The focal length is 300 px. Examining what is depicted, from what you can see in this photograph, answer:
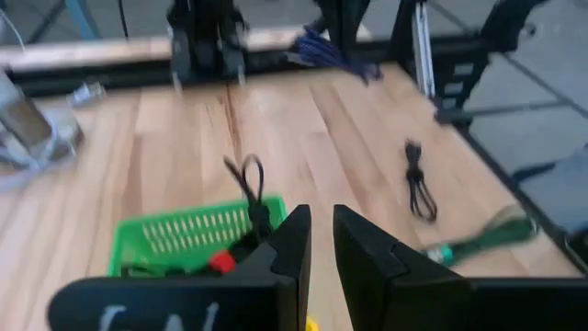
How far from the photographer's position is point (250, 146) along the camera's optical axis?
418mm

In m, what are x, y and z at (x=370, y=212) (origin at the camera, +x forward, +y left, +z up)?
(0.351, -0.088, -0.053)

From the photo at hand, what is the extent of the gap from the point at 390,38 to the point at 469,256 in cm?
43.9

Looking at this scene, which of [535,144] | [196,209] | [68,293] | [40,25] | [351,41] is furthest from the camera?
[40,25]

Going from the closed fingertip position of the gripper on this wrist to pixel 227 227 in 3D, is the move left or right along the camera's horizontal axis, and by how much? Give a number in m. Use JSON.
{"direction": "left", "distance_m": 0.080}

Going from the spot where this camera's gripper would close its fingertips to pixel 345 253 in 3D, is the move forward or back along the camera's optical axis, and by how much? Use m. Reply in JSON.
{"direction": "back", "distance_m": 0.022}

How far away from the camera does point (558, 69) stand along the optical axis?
2.16 m

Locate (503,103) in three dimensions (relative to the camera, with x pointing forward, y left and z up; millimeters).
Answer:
(1859, -1304, 409)

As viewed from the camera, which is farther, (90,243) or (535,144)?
(535,144)

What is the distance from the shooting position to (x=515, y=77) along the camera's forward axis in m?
2.07

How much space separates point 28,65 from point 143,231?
462 millimetres

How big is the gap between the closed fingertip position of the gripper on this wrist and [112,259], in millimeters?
215

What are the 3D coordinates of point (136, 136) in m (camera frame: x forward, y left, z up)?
(0.422, 0.228, 0.045)

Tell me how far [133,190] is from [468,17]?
3.30m

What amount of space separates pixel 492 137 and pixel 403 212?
1.63 metres

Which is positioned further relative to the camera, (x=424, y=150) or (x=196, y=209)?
(x=424, y=150)

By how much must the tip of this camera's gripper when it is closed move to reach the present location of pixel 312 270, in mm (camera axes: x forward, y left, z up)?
(191, -6, -85)

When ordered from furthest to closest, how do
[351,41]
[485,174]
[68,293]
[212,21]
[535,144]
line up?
[535,144], [212,21], [485,174], [351,41], [68,293]

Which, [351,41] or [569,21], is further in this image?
[569,21]

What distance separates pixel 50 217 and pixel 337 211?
0.37m

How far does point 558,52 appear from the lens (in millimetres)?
2333

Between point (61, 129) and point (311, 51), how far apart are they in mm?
354

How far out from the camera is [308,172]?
39.0cm

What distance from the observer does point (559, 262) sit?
0.32 metres

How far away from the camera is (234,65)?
1.667 ft

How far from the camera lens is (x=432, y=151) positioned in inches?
16.69

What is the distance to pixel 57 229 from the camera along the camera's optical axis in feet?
1.05
